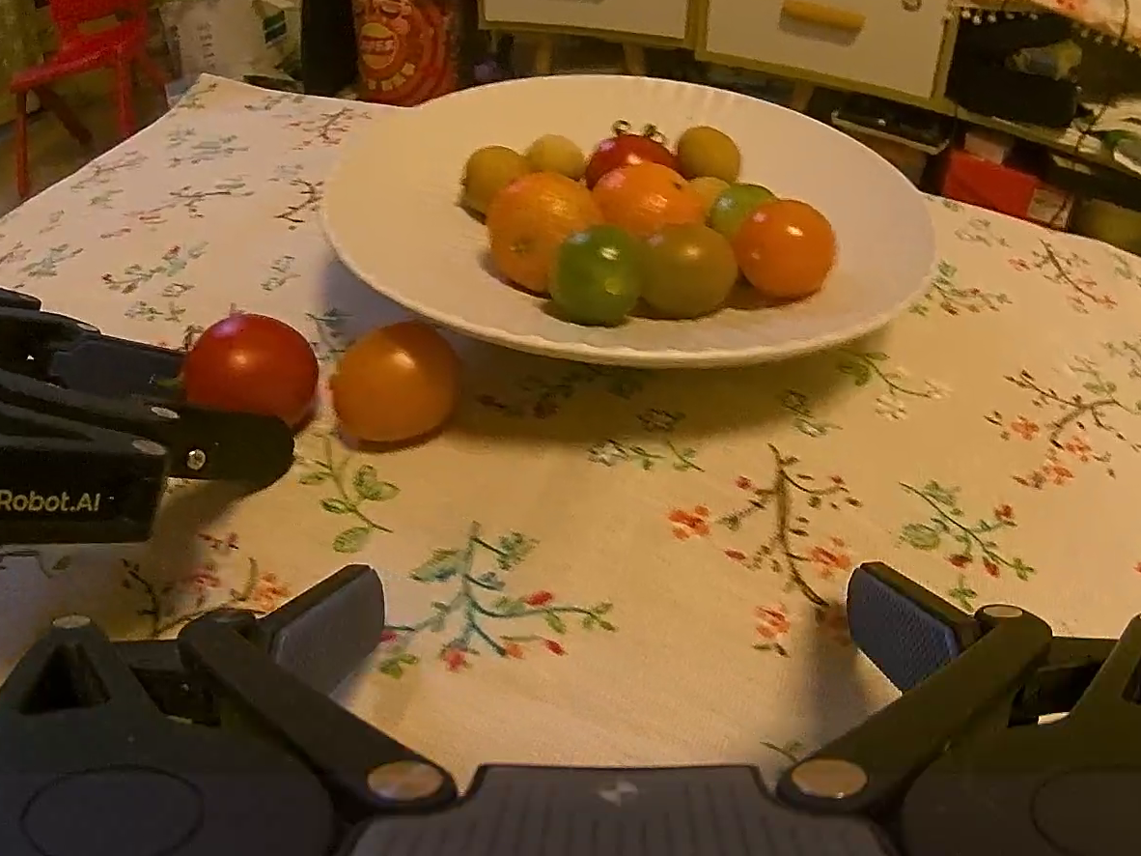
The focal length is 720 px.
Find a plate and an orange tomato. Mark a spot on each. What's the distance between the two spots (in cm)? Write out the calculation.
Plate: pixel (398, 227), depth ≈ 22.1 cm
Orange tomato: pixel (784, 244), depth ≈ 20.1 cm
Gap across the image ≈ 12.0 cm
Depth gap = 22.1 - 20.1 = 2.0 cm
Straight-line distance = sqrt(gap across the image^2 + depth gap^2) = sqrt(12.0^2 + 2.0^2) = 12.2 cm
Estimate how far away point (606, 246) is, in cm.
19.0
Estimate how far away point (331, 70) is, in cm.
126.7
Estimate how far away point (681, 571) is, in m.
0.162
